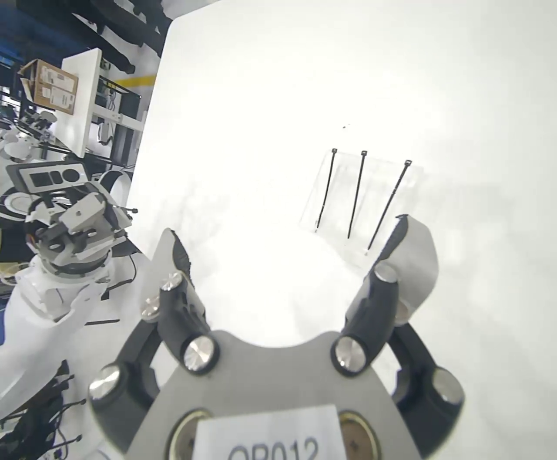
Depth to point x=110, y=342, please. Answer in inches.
84.3in
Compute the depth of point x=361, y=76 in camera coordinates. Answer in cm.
23.5cm
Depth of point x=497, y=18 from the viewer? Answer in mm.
172mm
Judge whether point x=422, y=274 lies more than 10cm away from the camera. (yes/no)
no
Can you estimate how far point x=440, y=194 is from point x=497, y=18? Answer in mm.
163mm
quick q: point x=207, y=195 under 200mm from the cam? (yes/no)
no
